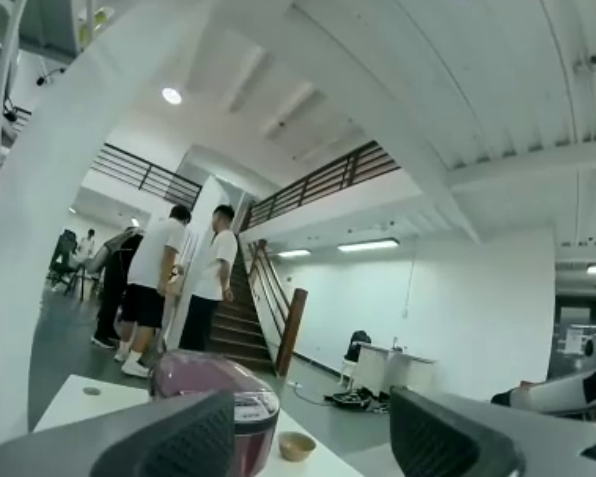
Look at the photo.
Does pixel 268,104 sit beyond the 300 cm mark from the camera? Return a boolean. true
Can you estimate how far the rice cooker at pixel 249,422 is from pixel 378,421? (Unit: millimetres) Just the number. 2409
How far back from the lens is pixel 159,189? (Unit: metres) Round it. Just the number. 6.25
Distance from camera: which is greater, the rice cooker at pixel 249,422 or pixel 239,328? pixel 239,328
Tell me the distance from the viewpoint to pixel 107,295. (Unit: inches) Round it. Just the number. 85
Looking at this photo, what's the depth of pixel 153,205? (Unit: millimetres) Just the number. 5894
